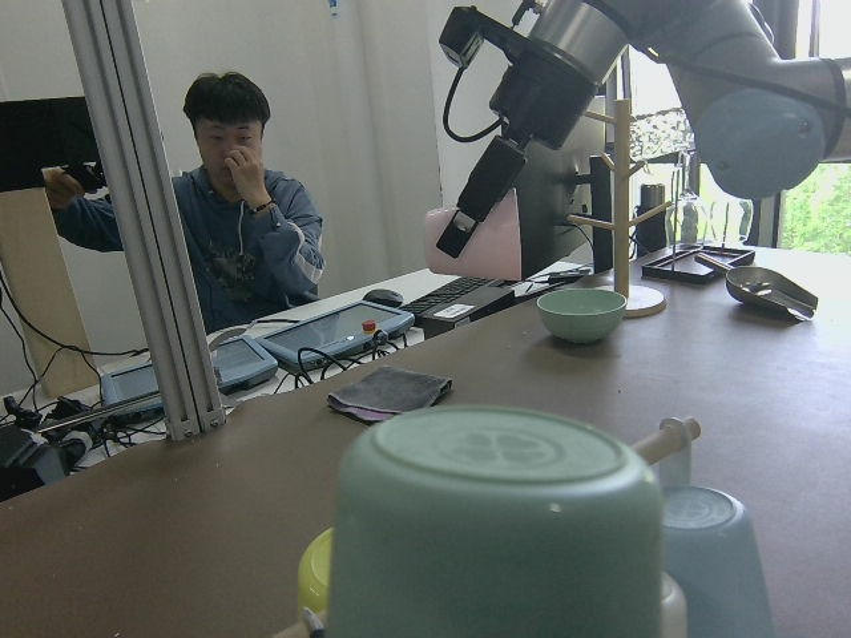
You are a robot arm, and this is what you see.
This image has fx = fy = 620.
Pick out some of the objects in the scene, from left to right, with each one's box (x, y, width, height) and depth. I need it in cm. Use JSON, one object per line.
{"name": "yellow cup", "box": [298, 528, 34, 89], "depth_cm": 28.6}
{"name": "gray cloth", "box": [327, 366, 125, 57], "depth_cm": 81.5}
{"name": "black computer mouse", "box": [363, 288, 41, 20], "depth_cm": 153.4}
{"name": "black keyboard", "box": [400, 276, 104, 46], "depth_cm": 156.2}
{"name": "green bowl", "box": [537, 288, 89, 55], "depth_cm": 89.5}
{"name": "black tray", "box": [642, 245, 112, 38], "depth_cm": 123.3}
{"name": "blue cup", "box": [662, 486, 113, 152], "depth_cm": 27.7}
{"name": "metal scoop", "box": [695, 253, 123, 67], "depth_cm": 101.6}

